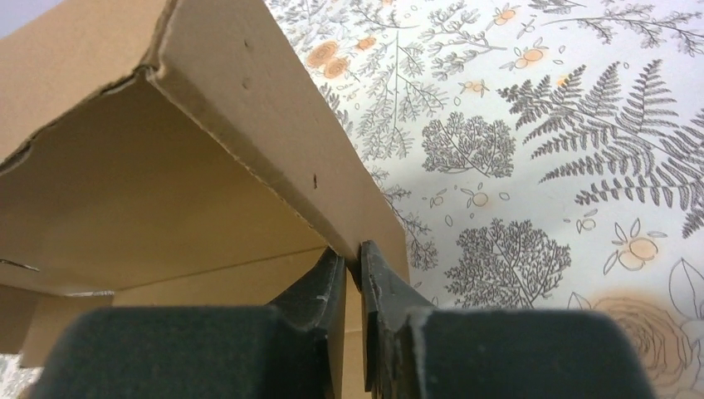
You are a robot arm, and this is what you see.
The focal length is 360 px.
the point at (634, 20) depth (from camera): 23 cm
the point at (331, 98) depth (from camera): 34 cm
the point at (407, 133) depth (from camera): 27 cm
